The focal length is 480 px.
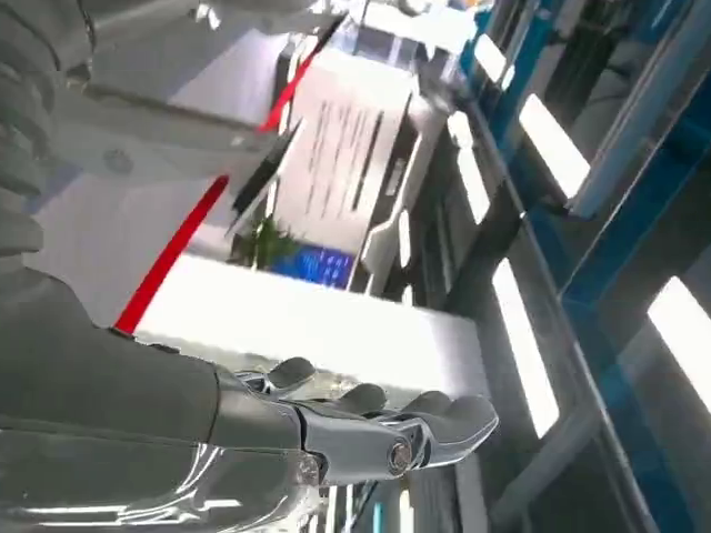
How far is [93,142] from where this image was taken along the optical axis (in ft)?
4.990

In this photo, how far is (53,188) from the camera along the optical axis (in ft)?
7.092

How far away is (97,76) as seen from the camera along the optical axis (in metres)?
2.322

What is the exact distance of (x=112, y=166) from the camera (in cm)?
156.5
